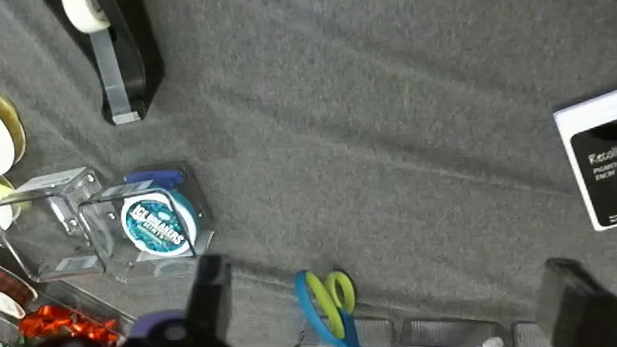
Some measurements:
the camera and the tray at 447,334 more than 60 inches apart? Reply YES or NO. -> NO
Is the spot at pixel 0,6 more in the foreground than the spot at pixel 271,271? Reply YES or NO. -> YES
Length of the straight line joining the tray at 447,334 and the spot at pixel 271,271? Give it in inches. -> Approximately 8.3 inches
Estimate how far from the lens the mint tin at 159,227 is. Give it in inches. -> Approximately 23.0 inches
